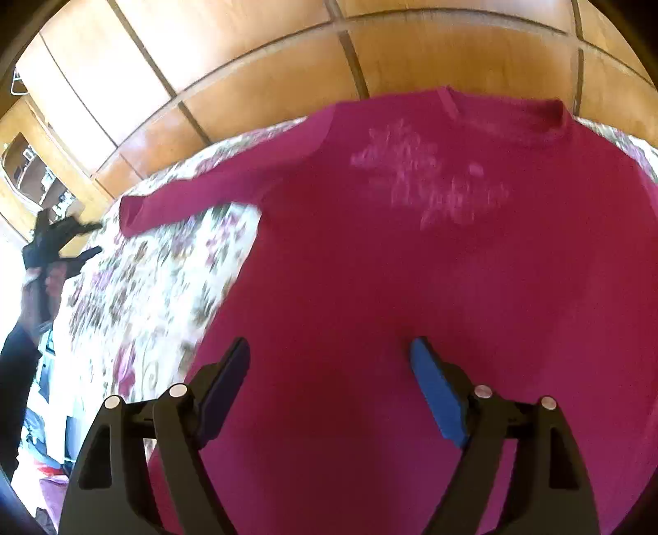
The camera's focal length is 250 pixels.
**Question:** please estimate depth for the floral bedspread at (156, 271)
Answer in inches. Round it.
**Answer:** 11

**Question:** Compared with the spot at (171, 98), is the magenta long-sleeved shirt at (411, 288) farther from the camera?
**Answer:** No.

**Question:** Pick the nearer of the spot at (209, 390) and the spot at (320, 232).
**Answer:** spot at (209, 390)

